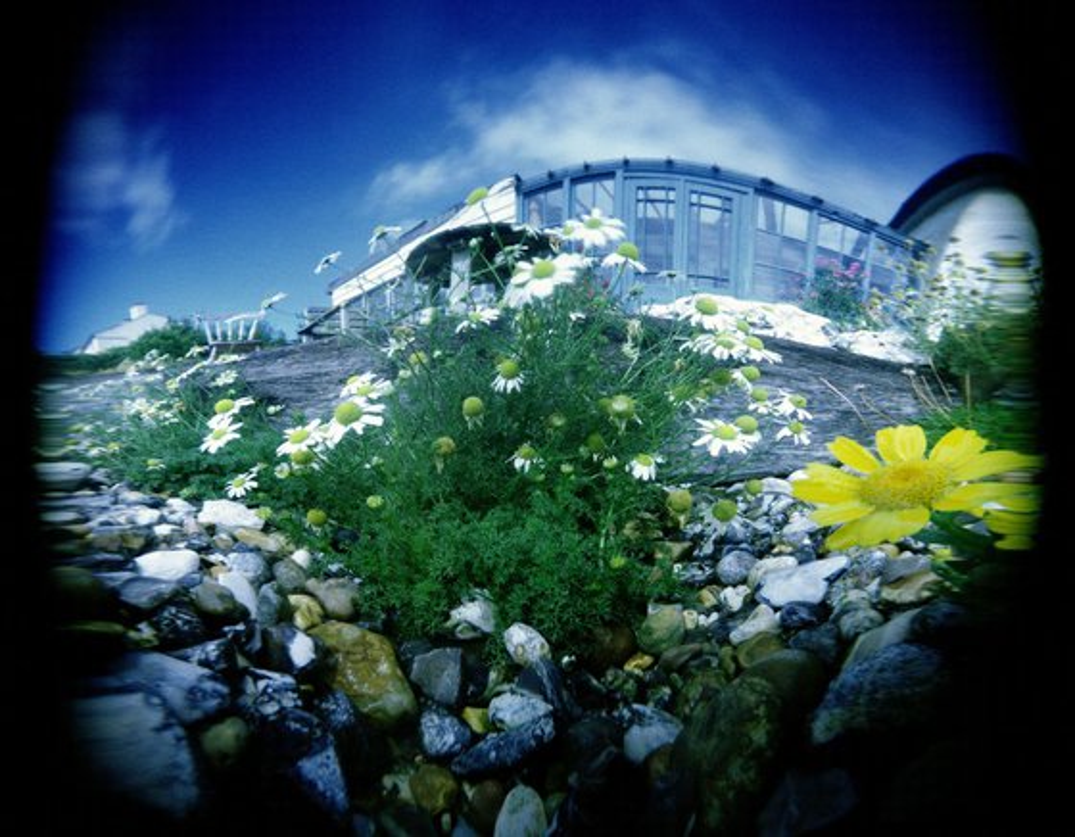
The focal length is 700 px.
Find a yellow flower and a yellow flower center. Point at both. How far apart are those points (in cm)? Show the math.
Yellow flower: pixel (905, 484), depth ≈ 15.5 cm
Yellow flower center: pixel (905, 484), depth ≈ 15.5 cm
Difference across the image ≈ 0.0 cm
Depth difference = 15.5 - 15.5 = 0.0 cm
Distance = √(difference across the image² + depth difference²) = √(0.0² + 0.0²) = 0.0 cm
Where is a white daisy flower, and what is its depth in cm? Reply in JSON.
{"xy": [540, 279], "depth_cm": 32.7}
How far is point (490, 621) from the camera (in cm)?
35.6
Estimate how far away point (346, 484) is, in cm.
47.7
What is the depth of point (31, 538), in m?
0.142
